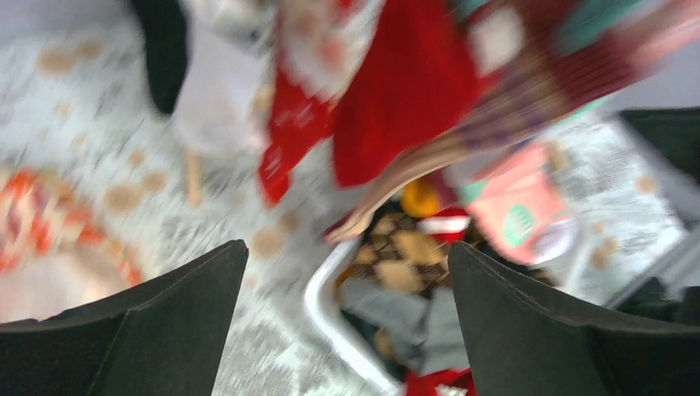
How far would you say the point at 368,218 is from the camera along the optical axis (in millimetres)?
361

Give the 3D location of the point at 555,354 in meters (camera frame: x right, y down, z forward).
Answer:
(0.042, 0.031, 0.071)

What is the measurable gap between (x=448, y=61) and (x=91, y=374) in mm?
144

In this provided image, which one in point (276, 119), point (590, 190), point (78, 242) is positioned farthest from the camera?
point (590, 190)

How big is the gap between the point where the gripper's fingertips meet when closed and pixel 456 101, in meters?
0.076

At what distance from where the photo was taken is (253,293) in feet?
1.452

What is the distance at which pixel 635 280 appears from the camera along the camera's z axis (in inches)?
24.53

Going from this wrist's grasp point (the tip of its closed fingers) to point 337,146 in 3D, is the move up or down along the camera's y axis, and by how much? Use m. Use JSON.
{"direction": "up", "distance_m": 0.053}

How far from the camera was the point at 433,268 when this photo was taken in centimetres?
36.4

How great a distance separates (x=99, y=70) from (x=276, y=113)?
0.362 metres

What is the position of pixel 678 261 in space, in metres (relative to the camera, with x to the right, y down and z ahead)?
(0.610, 0.113, 0.656)

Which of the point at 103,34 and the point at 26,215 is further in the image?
the point at 103,34

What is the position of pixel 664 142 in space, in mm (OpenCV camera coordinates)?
(261, -50, 293)

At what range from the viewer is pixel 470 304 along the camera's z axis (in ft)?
0.396

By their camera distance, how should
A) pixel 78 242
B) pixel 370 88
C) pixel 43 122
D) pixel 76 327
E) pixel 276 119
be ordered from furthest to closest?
pixel 43 122
pixel 78 242
pixel 276 119
pixel 370 88
pixel 76 327

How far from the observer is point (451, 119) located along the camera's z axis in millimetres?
152

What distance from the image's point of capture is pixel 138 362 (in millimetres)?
76

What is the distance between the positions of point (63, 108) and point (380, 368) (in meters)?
0.486

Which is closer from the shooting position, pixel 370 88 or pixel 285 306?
pixel 370 88

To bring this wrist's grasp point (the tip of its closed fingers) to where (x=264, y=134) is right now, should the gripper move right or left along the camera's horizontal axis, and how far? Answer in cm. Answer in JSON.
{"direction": "left", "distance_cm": 6.7}

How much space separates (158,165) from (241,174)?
4.00 inches

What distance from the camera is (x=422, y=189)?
1.276ft

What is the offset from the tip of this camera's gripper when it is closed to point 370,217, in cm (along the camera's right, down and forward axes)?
(2.1, -0.2, 22.3)

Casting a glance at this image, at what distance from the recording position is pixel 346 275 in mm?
362

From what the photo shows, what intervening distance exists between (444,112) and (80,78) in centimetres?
50.2

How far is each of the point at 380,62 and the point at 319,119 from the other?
0.234ft

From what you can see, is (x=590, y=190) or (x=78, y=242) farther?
(x=590, y=190)
